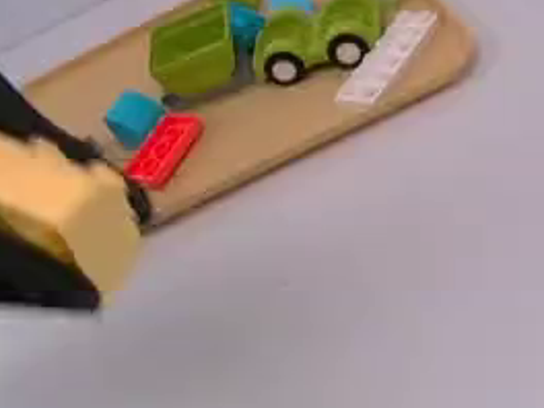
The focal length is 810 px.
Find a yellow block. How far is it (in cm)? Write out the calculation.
Position in the image: (62, 205)
Edge pixels: (19, 234), (63, 157)
Apparent size = sqrt((63 - 19)**2 + (234 - 157)**2) = 89 px
True size ~ 2.0 cm
Distance = focal length * true size / apparent size = 810 * 2.0 / 89 = 18.2 cm
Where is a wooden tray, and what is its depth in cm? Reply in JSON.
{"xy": [264, 126], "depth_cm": 56.5}
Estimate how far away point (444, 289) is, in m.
0.418
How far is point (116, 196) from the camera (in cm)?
18.1
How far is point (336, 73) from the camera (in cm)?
57.9
